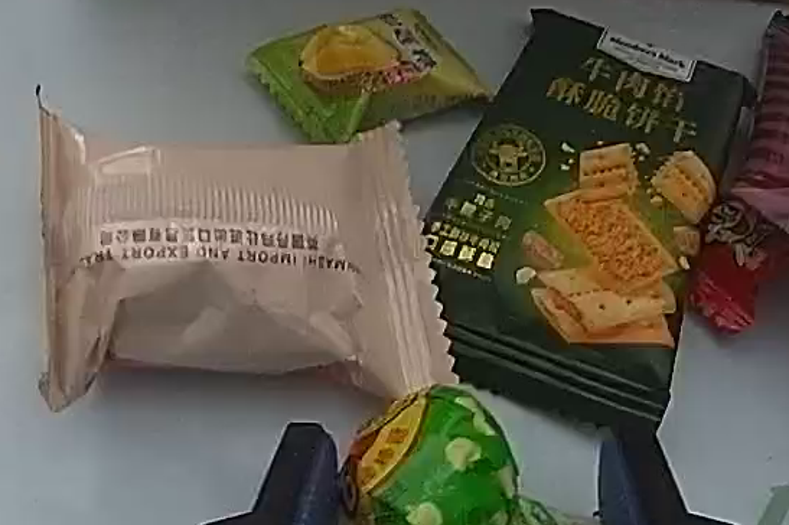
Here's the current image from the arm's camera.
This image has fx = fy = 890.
Prompt: Is the dark green cracker packet at [569, 214] wider than what fits between fingers that open to 3 cm?
Response: Yes.

Prompt: Vertically in the image, from the dark green cracker packet at [569, 214] to the small green packet at [336, 78]: up or down?
Response: Up.

Prompt: Given that the small green packet at [336, 78] won't move, must the dark green cracker packet at [569, 214] go left or right to reach it?
Response: Left.

